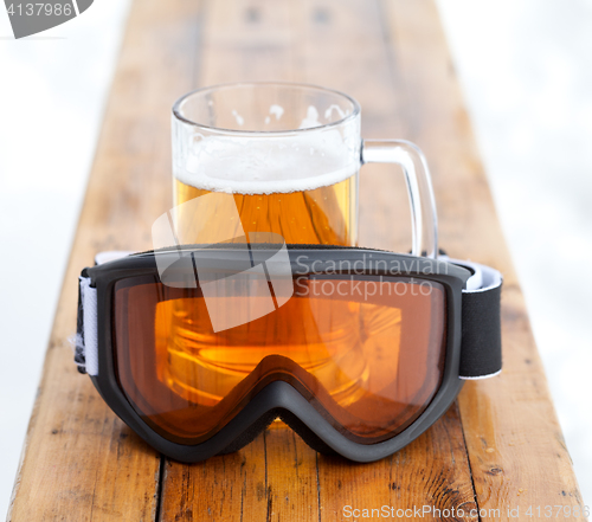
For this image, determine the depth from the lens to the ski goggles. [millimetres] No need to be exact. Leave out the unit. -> 492
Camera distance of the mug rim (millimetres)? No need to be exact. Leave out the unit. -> 496
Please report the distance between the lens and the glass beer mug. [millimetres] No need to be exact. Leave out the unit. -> 508
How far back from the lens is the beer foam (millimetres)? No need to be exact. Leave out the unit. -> 509
